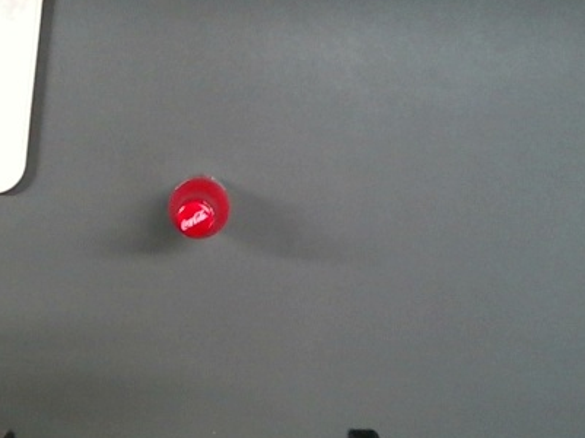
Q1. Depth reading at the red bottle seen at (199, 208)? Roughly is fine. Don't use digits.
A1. forty-four centimetres

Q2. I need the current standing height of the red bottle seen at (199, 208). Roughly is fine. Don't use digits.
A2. fourteen centimetres

